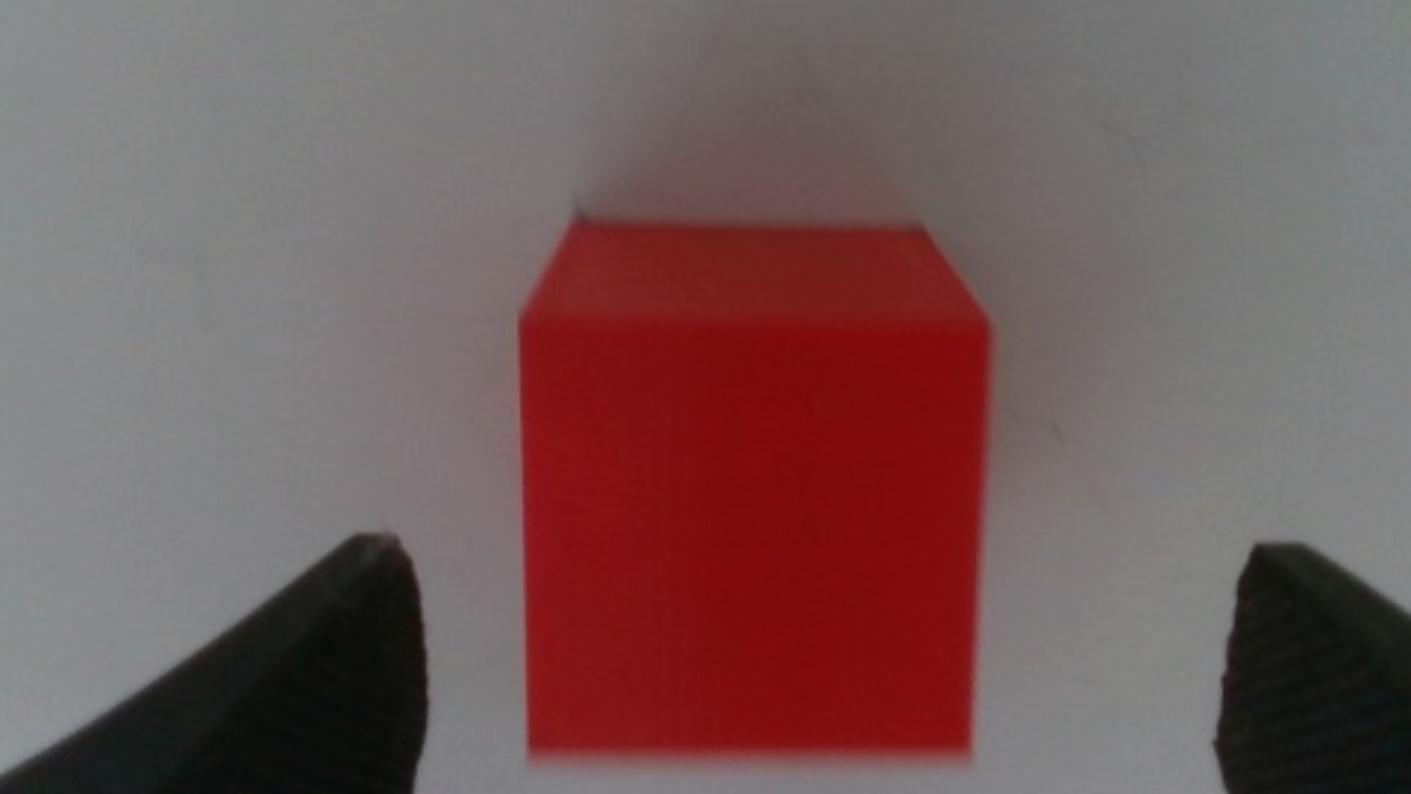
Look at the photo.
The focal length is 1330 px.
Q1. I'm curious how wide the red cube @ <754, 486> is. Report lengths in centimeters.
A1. Maybe 5 centimeters.

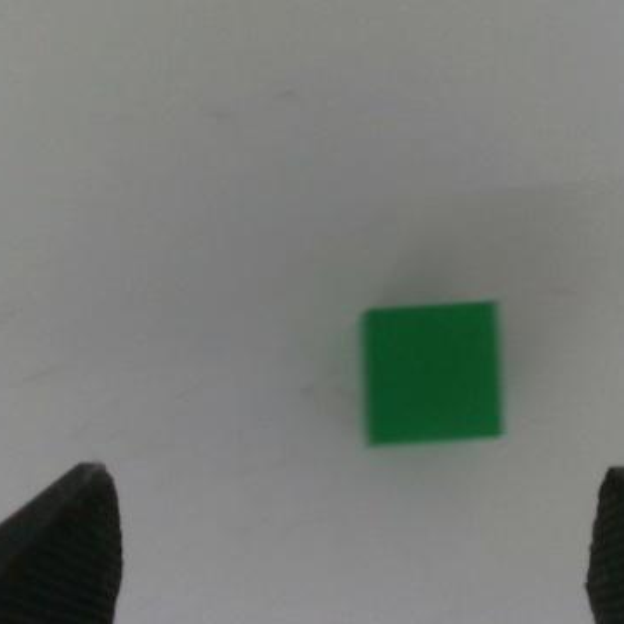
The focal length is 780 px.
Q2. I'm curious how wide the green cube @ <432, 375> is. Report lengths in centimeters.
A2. Maybe 6 centimeters.

